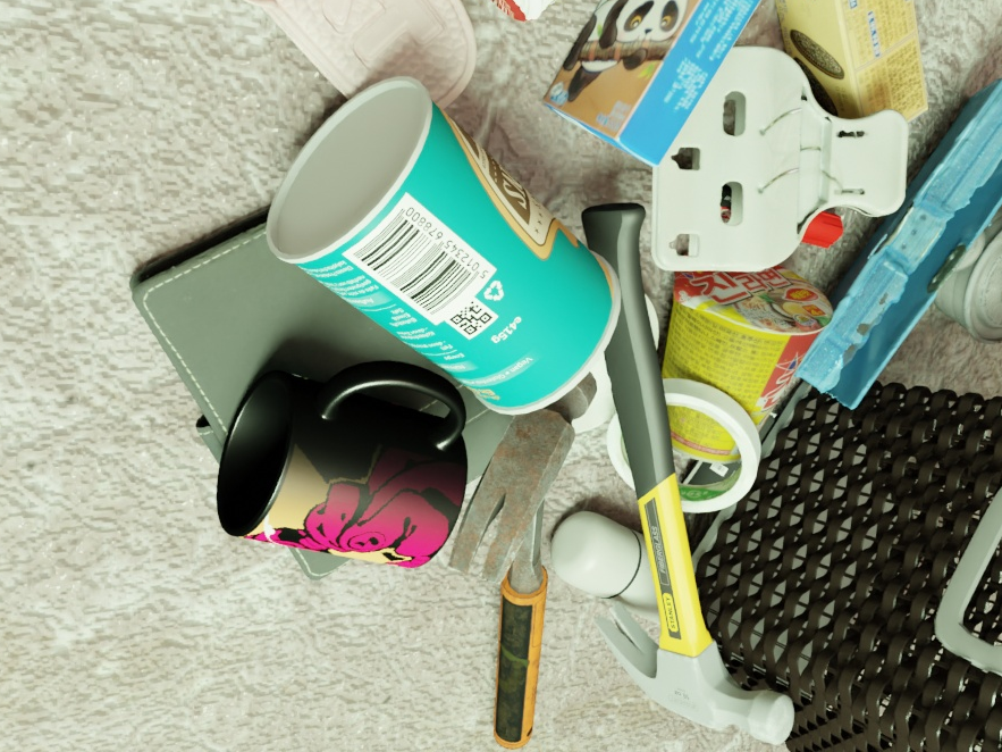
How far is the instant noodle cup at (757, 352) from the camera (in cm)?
66.2
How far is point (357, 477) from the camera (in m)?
0.482
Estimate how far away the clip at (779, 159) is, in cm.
60.3
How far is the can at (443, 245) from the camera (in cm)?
50.5
